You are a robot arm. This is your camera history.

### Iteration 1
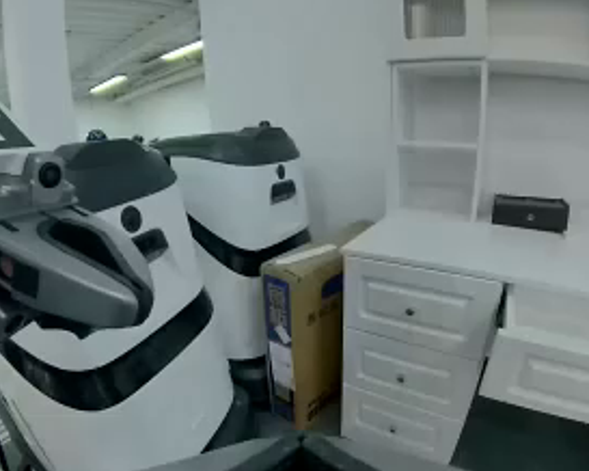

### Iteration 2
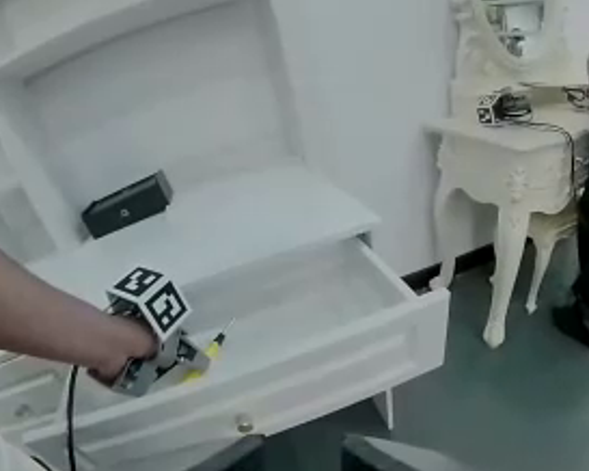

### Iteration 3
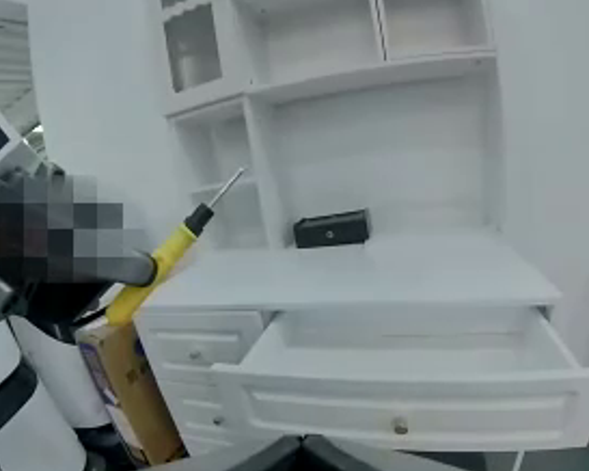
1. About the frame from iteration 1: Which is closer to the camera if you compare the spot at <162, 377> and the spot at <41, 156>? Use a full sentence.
For the spot at <162, 377> versus the spot at <41, 156>, closer to the camera is the spot at <41, 156>.
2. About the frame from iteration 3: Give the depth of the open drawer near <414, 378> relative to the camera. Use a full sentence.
The camera sees the open drawer near <414, 378> at a depth of 390 mm.
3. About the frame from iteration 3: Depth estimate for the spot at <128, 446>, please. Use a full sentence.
The camera's distance to the spot at <128, 446> comes out to 954 mm.
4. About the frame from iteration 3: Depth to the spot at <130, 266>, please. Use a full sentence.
As far as I can tell, the spot at <130, 266> is 213 mm from the camera.
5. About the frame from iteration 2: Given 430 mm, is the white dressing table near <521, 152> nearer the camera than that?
no
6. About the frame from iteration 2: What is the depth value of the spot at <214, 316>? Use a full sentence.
From the lens, the spot at <214, 316> is about 633 mm away.
